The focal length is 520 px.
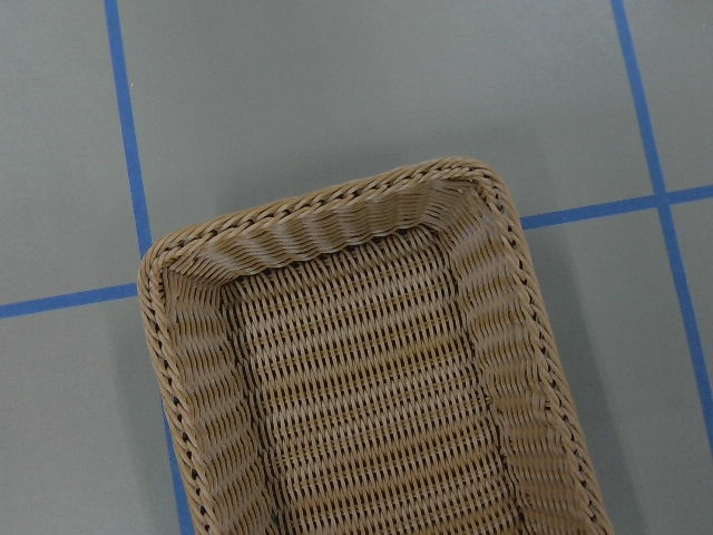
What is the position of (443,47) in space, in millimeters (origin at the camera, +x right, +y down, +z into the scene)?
(66, -167, 389)

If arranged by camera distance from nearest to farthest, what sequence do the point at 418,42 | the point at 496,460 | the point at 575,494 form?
the point at 575,494 → the point at 496,460 → the point at 418,42

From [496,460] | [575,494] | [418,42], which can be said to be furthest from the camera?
[418,42]

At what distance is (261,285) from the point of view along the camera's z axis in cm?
36.8

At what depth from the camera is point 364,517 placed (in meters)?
0.36

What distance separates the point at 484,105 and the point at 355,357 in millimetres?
209

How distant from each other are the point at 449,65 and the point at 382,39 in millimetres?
54

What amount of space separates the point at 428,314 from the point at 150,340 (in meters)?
0.18

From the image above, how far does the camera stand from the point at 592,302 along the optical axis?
381 millimetres

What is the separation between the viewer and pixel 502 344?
336mm

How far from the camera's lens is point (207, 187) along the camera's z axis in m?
0.38

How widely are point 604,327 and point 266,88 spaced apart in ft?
1.00

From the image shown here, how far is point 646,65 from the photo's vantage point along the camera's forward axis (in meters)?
0.39

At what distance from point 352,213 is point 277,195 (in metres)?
0.08

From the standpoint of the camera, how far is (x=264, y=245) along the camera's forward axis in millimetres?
332

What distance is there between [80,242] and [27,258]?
0.134 ft

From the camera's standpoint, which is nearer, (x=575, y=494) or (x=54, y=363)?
(x=575, y=494)

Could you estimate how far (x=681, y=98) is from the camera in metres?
0.39

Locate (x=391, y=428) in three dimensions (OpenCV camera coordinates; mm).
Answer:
(24, 111, 362)

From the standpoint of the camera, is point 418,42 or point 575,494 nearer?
point 575,494

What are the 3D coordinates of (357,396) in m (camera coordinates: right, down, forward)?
(0.000, 0.089, 0.363)

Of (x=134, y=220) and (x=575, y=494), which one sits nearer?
(x=575, y=494)

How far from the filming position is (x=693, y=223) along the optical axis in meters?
0.39
